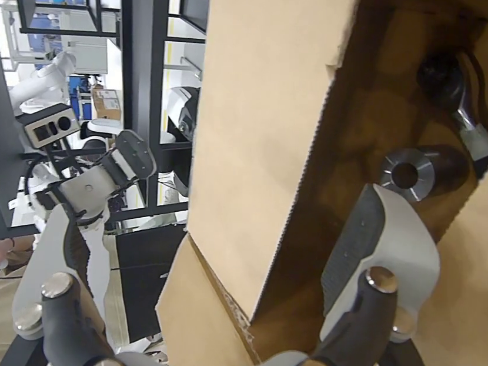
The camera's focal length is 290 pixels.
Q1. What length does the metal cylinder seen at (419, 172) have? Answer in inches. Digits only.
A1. 2.3

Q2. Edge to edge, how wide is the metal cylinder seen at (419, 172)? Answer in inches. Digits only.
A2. 1.3

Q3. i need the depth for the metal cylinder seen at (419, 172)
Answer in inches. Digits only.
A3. 7.3

